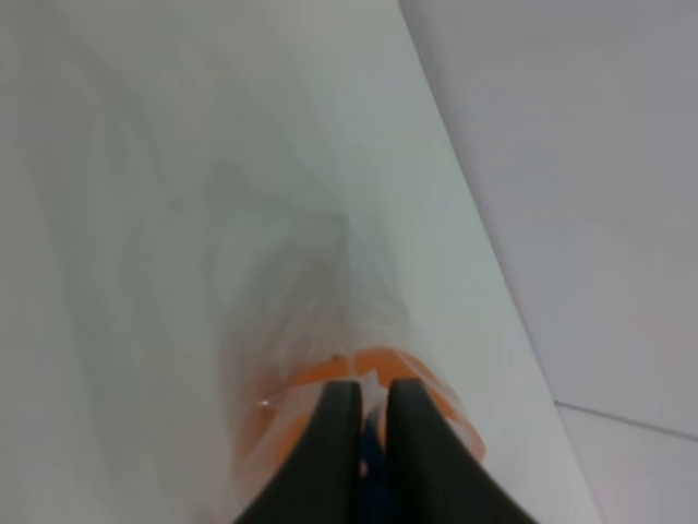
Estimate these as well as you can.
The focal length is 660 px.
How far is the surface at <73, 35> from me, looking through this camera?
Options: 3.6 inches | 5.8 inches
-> 5.8 inches
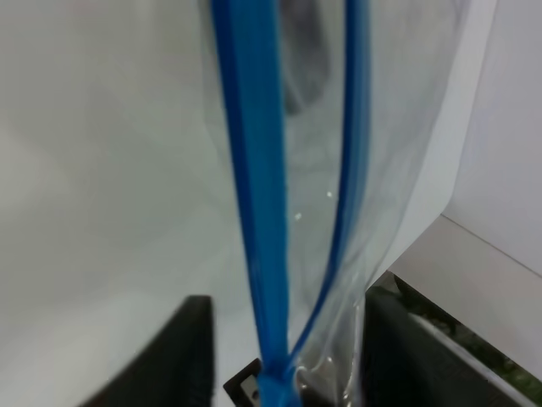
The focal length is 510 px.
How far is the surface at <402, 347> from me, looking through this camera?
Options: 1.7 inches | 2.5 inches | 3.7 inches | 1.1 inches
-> 3.7 inches
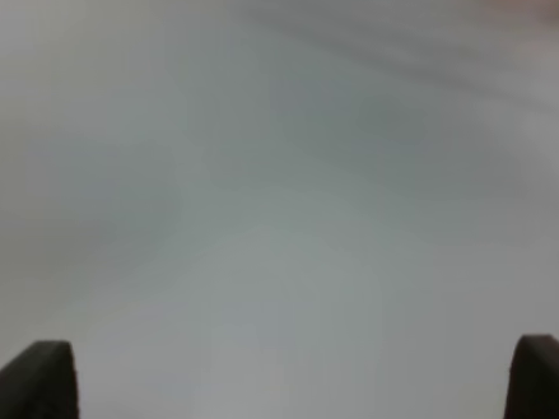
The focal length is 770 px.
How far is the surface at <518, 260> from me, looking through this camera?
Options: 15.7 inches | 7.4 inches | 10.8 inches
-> 15.7 inches
